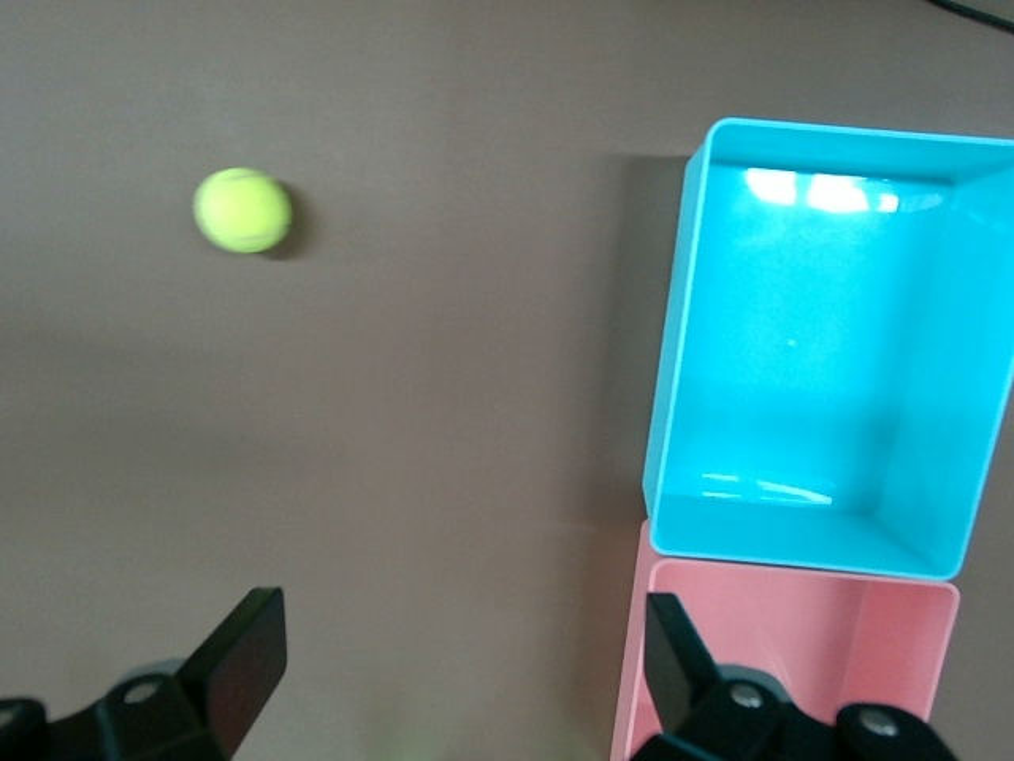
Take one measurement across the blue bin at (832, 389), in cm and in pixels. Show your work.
True span ≈ 32.2 cm
Edges: (814, 567), (855, 129)
Span in the image = √((855 - 814)² + (567 - 129)²) = 440 px
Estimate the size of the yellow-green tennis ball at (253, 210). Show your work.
True span ≈ 7.6 cm
Edges: (194, 210), (290, 210)
Span in the image = 290 - 194 = 96 px
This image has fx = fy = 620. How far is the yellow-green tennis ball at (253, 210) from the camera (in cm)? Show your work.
Distance = focal length · true span / span in the image = 620 · 7.6 / 96 = 49.1 cm
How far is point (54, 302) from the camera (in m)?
0.560
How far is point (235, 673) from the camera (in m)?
0.122
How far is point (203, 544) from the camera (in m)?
0.605
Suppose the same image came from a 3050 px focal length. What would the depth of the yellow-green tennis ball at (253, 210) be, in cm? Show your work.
Distance = focal length · true span / span in the image = 3050 · 7.6 / 96 = 241.5 cm
